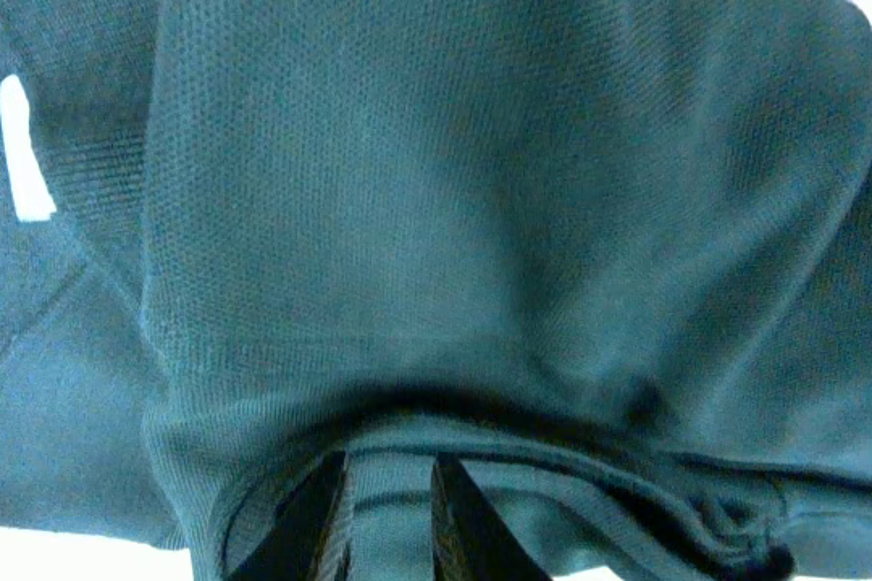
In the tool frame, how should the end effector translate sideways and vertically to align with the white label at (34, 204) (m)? 0.069 m to the left, 0.043 m up.
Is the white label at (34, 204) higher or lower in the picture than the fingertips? Higher.
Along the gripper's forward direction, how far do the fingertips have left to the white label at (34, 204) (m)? 0.026 m.
